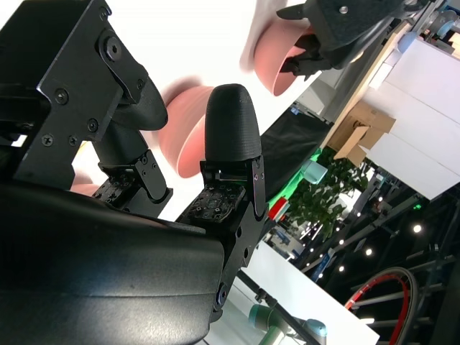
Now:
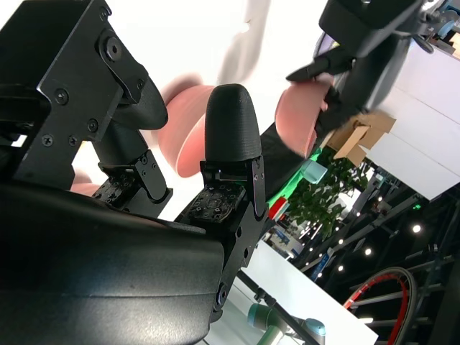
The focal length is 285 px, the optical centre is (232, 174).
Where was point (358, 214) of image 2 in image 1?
[358, 214]
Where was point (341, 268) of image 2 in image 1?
[341, 268]
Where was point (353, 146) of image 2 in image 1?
[354, 146]
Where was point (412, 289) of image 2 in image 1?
[413, 289]
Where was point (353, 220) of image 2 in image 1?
[354, 220]
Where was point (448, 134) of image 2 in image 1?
[448, 134]
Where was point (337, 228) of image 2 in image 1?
[338, 229]
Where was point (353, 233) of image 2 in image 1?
[354, 234]
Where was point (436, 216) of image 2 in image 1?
[437, 216]
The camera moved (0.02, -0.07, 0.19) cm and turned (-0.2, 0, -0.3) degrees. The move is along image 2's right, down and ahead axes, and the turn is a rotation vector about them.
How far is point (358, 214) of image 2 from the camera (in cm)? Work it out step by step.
Same point in image 1: (358, 214)
Lens distortion: small
With the camera's turn undone = (358, 214) rotated by (0.2, 0, 0.3) degrees = (358, 214)
Shift in x = 358 - 358 = 0 px, too small to triangulate
Depth by eye ≈ 474.7 cm
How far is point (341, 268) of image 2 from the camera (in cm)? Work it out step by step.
Same point in image 1: (341, 268)
Lens distortion: small
With the camera's turn undone = (341, 268) rotated by (0.2, 0, 0.3) degrees = (340, 267)
Shift in x = 340 - 341 = -1 px, too small to triangulate
Depth by eye ≈ 485.6 cm
